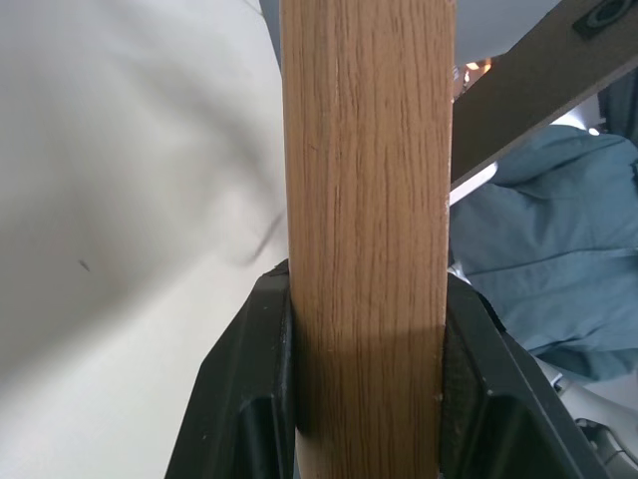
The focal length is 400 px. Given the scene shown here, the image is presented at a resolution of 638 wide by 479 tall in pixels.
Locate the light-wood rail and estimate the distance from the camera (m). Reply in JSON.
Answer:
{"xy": [363, 200], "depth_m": 0.067}

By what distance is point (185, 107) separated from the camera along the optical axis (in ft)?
1.06

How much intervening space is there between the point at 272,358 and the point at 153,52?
0.32 meters

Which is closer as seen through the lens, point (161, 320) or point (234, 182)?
point (161, 320)

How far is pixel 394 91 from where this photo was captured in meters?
0.07

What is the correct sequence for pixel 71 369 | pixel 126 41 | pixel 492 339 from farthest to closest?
pixel 126 41 > pixel 71 369 > pixel 492 339

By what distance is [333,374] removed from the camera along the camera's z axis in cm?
7.0

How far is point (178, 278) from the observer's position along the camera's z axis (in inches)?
10.27

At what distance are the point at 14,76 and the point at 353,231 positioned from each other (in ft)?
0.68

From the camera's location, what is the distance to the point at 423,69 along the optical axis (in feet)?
0.22

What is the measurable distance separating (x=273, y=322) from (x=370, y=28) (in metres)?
0.05

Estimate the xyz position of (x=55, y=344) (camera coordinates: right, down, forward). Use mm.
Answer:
(-116, 45, 170)

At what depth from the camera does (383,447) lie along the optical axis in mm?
73

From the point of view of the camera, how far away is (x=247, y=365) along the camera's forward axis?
61mm

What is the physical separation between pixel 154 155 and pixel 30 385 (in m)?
0.17

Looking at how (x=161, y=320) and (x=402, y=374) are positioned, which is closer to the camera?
(x=402, y=374)

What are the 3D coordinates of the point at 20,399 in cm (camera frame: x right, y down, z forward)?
(-11.7, 6.2, 15.1)

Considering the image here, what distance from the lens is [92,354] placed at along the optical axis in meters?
0.19
